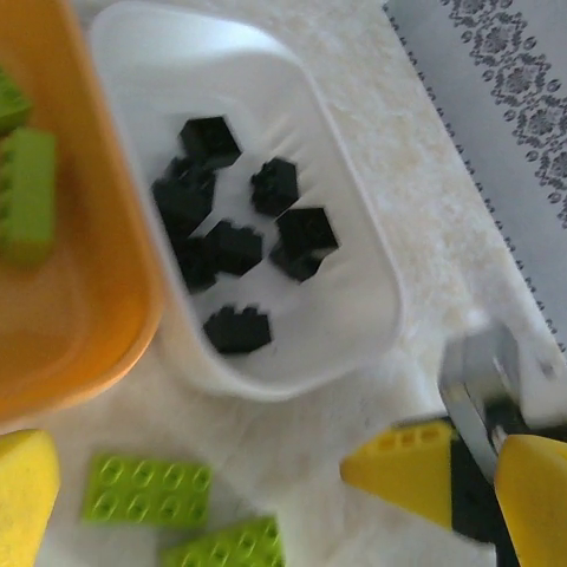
**Please report the left/right offset of the white tray @ [364, 343] from the gripper. Measure in inches.**
2 inches right

**Is the arm lined up on the orange tray @ [82, 343], give or take 2 inches?**
No

**How far forward, along the gripper's axis, is the orange tray @ [82, 343] from the tips of the jaws in inches?**
5 inches

**Suppose you drive the end effector forward by 18 inches. Would you still come up short of the white tray @ [364, 343]?**
No

